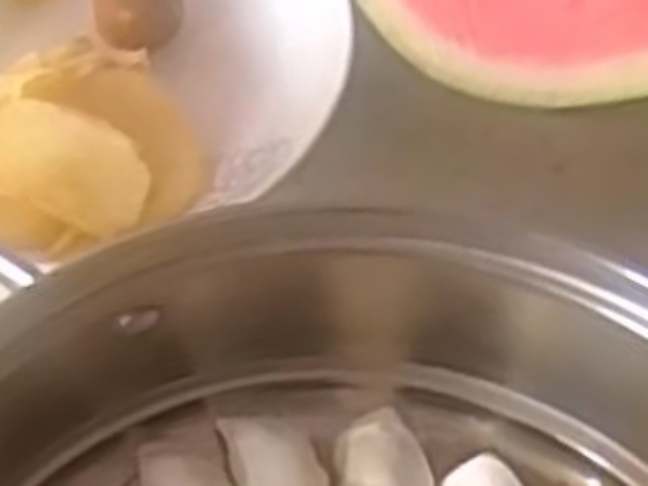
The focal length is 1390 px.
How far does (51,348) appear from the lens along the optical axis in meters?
0.424

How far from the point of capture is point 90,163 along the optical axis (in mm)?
456

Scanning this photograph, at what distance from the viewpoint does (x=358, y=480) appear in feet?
1.339

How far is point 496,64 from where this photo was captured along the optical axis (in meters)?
0.452

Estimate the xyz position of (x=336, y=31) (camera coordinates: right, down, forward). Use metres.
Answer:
(0.003, -0.073, 0.488)

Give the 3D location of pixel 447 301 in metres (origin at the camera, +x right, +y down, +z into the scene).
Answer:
(0.038, 0.019, 0.438)

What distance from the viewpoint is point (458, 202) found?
49.9cm

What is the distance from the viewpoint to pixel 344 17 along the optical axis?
48.9 centimetres

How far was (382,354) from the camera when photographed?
1.478 ft

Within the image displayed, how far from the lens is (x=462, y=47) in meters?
0.461

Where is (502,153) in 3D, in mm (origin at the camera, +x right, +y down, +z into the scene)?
(63, -32, 511)

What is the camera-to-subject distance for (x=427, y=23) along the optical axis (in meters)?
0.471
